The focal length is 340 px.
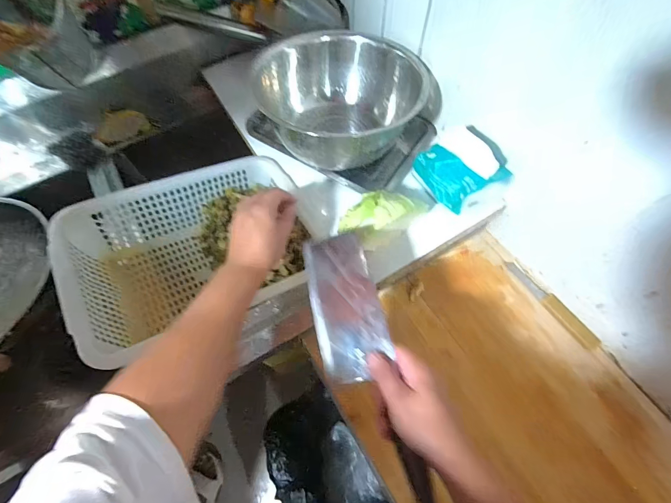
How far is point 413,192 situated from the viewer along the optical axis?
1.846 ft

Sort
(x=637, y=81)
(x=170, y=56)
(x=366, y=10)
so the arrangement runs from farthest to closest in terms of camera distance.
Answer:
(x=170, y=56) → (x=366, y=10) → (x=637, y=81)

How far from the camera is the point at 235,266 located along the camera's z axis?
0.373m

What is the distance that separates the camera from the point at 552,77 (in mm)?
404

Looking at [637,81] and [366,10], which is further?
[366,10]

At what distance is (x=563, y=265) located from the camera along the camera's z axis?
0.521m

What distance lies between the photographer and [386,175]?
58.0cm

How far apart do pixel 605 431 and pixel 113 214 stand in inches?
31.03

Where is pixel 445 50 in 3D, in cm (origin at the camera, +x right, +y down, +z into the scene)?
(16.7, -30.5, 51.5)

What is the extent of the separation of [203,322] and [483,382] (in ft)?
1.389

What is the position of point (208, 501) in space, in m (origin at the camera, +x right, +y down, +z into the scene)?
(-0.385, 0.757, 1.027)

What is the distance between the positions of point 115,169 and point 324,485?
0.825 metres

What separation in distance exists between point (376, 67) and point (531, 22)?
0.222 meters

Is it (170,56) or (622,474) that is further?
(170,56)

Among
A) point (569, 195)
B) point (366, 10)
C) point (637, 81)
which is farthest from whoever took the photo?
point (366, 10)

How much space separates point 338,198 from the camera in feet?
1.844

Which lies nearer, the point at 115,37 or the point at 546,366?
the point at 546,366

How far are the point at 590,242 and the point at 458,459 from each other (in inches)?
13.76

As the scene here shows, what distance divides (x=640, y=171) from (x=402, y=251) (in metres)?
0.287

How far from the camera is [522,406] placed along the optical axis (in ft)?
1.651

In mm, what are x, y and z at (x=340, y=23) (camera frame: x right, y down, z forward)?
(9, -427, 635)

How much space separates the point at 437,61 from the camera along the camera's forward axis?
0.535 m

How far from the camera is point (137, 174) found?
27.96 inches
